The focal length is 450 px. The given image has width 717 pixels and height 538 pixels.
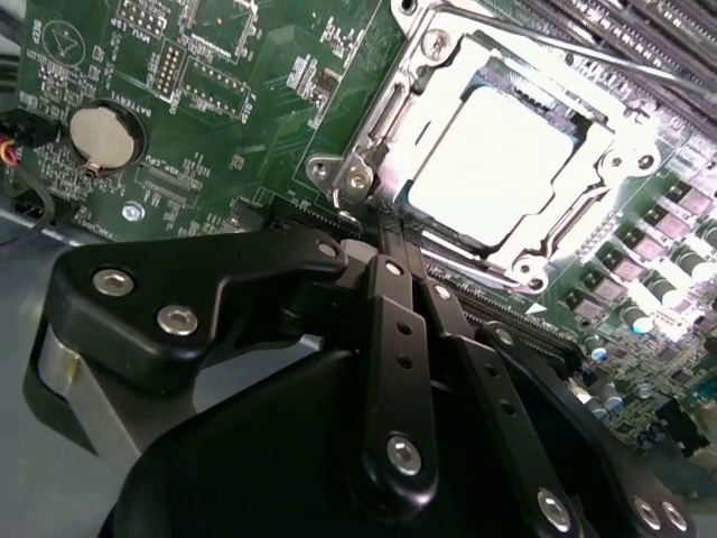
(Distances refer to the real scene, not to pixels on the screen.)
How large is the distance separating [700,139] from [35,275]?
0.220m

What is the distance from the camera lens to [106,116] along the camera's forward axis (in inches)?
5.37

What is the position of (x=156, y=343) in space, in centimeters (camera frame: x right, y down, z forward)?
(-3.0, 1.1, 6.6)

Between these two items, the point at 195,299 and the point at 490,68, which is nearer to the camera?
the point at 195,299

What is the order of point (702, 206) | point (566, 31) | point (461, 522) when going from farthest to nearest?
point (702, 206) > point (566, 31) > point (461, 522)

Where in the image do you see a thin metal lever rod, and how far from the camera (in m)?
(583, 50), 0.129 m

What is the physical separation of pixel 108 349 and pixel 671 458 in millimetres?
247

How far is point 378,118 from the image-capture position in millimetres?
137

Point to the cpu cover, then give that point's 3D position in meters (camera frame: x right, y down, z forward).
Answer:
(566, 230), at (0.074, -0.013, 0.156)

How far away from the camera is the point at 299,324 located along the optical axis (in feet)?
0.355

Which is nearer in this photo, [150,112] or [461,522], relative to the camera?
[461,522]

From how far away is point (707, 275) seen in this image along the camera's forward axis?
16.0 centimetres

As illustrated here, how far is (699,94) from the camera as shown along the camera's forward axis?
0.135m

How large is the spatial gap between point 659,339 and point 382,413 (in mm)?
173

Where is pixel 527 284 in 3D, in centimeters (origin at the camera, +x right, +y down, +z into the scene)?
(6.6, 0.7, 17.3)

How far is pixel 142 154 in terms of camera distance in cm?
14.8

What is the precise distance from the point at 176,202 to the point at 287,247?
0.073 metres

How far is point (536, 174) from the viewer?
14.3 cm

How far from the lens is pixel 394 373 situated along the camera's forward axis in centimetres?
7.7
